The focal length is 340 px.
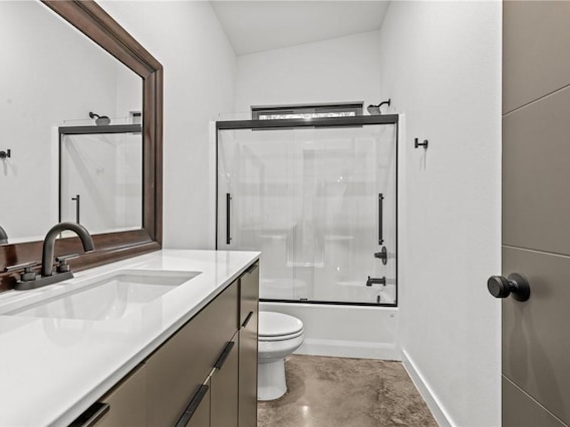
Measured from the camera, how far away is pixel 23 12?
0.98 metres

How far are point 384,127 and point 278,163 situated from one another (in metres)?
0.89

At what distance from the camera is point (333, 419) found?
1.78m

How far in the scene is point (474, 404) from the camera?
4.62ft

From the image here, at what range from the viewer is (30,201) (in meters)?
1.01

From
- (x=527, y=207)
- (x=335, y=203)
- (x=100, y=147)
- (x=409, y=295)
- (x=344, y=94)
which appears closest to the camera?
(x=527, y=207)

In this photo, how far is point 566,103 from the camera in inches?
31.1

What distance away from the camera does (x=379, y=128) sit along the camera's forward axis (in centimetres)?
272

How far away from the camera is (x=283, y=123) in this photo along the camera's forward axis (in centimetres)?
278

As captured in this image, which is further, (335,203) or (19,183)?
(335,203)

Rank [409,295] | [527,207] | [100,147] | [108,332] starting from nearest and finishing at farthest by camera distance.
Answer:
1. [108,332]
2. [527,207]
3. [100,147]
4. [409,295]

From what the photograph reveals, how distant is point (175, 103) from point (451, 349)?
1.96 metres

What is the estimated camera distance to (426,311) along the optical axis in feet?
6.63

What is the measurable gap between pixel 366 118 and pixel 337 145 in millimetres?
301

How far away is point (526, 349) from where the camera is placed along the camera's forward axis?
3.07 feet

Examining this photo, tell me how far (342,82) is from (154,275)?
299 centimetres

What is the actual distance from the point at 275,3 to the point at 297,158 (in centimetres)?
126

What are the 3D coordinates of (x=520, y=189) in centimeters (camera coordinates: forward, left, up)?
(96, -64, 6)

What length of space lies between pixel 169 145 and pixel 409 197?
1617mm

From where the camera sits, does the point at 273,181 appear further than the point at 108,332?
Yes

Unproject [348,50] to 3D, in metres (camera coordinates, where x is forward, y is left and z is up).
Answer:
(3.50, -0.64, 1.66)

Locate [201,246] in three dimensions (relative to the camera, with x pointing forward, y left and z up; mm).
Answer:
(2435, 601, -234)
